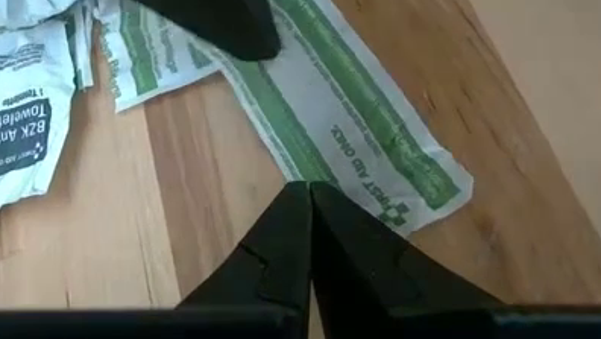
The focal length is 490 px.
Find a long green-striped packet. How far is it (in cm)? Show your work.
Location: (346, 137)
Edges: (258, 129), (364, 45)
Span in pixels = sqrt((364 - 258)**2 + (129 - 45)**2) = 135 px
Actual span ~ 3.2 cm
Distance from the camera = focal length * actual span / span in pixels = 490 * 3.2 / 135 = 11.6 cm
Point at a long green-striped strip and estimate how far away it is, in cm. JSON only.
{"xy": [415, 163], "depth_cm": 10.6}
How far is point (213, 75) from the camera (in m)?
0.132
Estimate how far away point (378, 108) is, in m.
0.111
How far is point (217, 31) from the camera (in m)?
0.112
